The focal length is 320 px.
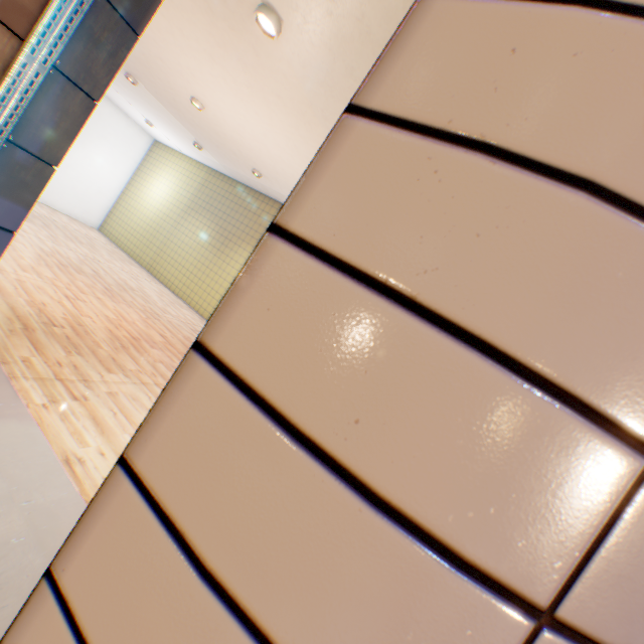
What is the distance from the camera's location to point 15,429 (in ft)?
8.66

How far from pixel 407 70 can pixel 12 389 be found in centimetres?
401

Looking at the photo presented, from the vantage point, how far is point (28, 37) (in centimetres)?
195

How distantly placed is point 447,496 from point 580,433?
206 millimetres

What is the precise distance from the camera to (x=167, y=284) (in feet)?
36.9

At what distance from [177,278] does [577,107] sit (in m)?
12.0

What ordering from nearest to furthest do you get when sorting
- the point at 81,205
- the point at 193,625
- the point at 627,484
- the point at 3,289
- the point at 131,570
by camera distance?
the point at 627,484 < the point at 193,625 < the point at 131,570 < the point at 3,289 < the point at 81,205

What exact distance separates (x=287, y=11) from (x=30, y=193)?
2.80 metres

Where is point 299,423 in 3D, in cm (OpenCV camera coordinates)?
(-4, 17, 53)

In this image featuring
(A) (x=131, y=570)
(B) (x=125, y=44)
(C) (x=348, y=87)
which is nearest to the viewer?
(A) (x=131, y=570)

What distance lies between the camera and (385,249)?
0.54 m

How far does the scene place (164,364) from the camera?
214 inches

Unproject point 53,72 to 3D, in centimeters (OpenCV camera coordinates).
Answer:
(-176, -163, 211)

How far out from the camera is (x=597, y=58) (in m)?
0.49

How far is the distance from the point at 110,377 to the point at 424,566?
4.67 meters

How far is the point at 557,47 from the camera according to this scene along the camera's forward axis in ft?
1.68

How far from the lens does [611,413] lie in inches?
17.8

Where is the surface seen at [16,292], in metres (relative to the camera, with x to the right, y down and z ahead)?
(-4.45, -0.43, 4.69)

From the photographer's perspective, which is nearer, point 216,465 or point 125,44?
point 216,465

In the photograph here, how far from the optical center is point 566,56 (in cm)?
51

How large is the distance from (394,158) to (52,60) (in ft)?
8.89

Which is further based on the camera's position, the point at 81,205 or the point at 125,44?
the point at 81,205

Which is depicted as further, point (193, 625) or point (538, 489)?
point (193, 625)
